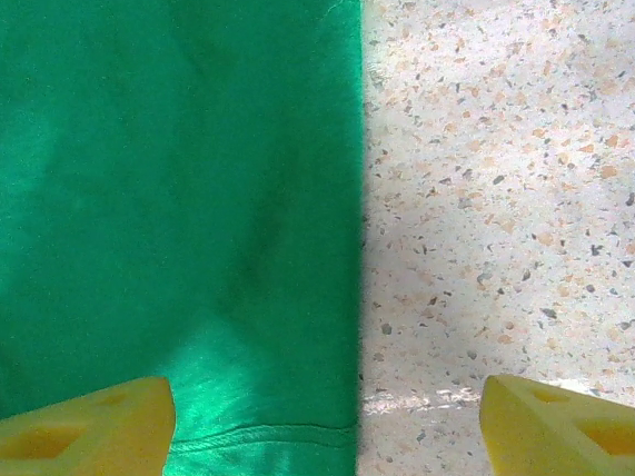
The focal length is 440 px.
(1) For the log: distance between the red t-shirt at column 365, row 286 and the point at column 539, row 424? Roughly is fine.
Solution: no red t-shirt visible
